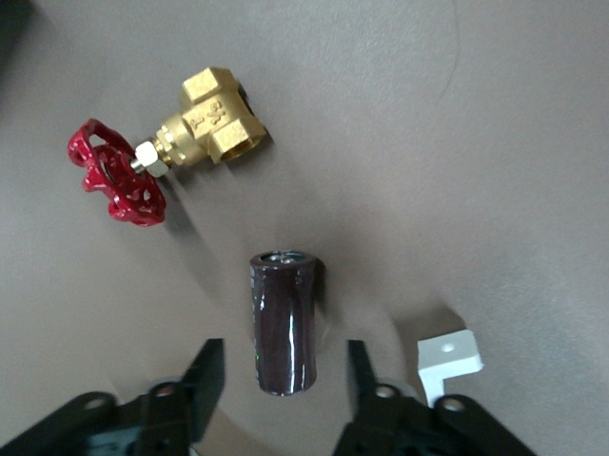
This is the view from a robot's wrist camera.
From where this photo was taken, how far away is the dark electrolytic capacitor at (281, 294) in cm? Leave out the unit.
Answer:
15.9
From where this photo was taken, how far away is point (426, 47) in cm? Leave out the unit.
Answer:
15.3
From where this photo was taken, how far away is point (157, 341) in cm? Leave out the unit.
Answer:
21.0
From where this photo was taken, how far away is the brass gate valve at (205, 119) in cm? Leave out the unit.
Answer:
15.4
From where this photo was taken, how far away is point (115, 417) in cm? Leave out the unit.
Answer:
10.7
From where this photo was taken, how far away is point (480, 388) in cm? Leave out the unit.
Answer:
17.6
What's the distance to point (167, 343) from the camera position in cm? Leave out the unit.
Answer:
20.9
